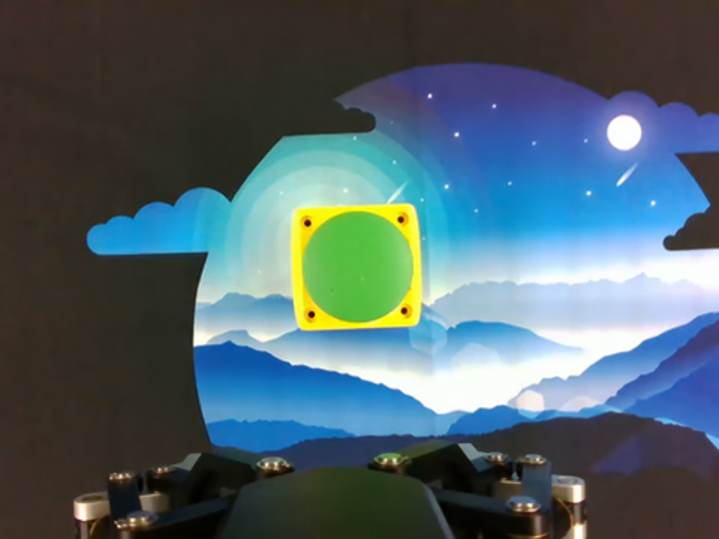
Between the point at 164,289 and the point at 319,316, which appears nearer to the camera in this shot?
the point at 319,316

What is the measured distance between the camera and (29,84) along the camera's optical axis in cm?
43.2

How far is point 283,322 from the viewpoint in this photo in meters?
0.441

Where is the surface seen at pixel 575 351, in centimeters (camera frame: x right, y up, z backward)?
(14.2, -5.4, -45.0)

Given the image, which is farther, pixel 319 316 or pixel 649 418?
pixel 649 418

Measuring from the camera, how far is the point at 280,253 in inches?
17.35

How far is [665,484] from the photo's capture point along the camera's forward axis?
45.4cm

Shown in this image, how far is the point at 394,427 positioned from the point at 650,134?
25.5 centimetres

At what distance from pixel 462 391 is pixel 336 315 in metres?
0.130

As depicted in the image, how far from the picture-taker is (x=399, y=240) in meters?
0.363

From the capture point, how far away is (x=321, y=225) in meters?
0.363

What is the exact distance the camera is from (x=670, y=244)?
453mm

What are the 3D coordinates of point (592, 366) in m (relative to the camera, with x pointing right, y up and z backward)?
(0.153, -0.064, -0.451)

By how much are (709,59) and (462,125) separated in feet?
0.548

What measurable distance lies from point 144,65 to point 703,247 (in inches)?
15.07

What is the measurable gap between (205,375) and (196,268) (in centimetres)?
7.0

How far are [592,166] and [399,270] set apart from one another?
0.170m

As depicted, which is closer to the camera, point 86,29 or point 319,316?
point 319,316

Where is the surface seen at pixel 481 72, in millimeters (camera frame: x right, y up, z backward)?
(79, 128, -446)

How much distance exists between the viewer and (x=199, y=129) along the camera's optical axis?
1.436 ft

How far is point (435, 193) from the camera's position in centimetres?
44.5
